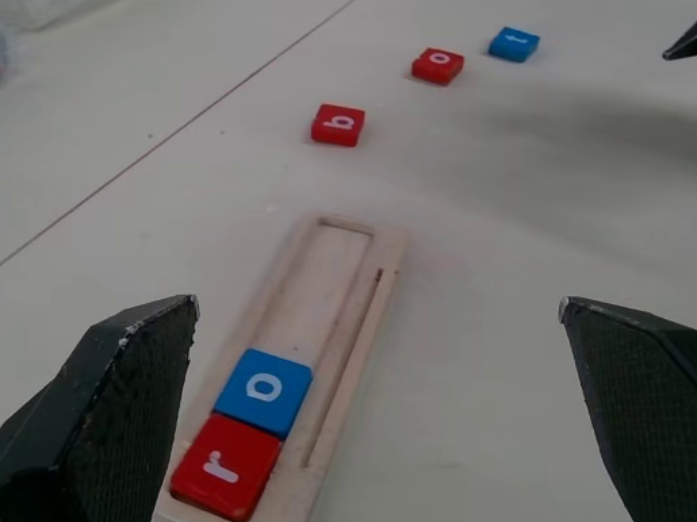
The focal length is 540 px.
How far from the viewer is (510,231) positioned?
281mm

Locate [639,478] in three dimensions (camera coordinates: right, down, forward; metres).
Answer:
(0.043, 0.032, 0.078)

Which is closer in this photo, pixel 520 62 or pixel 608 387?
pixel 608 387

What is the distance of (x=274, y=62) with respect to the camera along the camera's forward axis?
39.5 centimetres

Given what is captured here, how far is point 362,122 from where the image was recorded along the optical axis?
33.3 centimetres

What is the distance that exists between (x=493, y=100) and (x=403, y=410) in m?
0.246

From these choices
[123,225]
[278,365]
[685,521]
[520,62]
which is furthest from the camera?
[520,62]

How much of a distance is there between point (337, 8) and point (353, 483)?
40.3cm

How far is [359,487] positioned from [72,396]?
148 millimetres

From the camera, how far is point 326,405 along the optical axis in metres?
0.211

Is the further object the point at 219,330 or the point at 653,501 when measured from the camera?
the point at 219,330

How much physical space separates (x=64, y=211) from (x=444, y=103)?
24.9 centimetres

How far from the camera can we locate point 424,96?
0.370 m

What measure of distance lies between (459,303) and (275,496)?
0.119 metres

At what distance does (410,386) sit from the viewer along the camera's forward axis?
0.218 m

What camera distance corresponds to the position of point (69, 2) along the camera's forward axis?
421 mm

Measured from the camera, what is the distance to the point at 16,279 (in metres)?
0.250

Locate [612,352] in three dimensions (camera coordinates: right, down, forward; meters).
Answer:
(0.043, 0.015, 0.086)

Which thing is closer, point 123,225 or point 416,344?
point 416,344

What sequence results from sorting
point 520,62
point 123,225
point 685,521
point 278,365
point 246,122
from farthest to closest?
point 520,62, point 246,122, point 123,225, point 278,365, point 685,521

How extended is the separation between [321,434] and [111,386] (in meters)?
0.147

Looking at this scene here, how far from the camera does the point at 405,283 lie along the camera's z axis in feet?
0.837

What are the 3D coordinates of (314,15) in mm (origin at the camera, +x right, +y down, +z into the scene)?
(-29, -207, 449)
